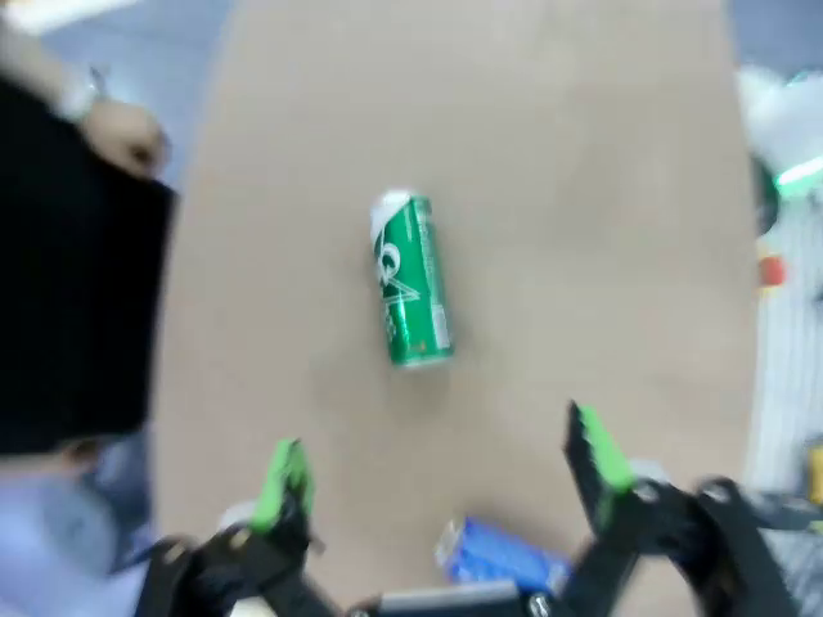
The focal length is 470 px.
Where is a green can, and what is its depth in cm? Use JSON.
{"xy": [412, 278], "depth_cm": 34.6}
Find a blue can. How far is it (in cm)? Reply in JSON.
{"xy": [495, 559], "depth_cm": 33.5}
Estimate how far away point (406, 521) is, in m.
0.384
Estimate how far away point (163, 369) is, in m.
0.400
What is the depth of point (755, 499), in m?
0.493
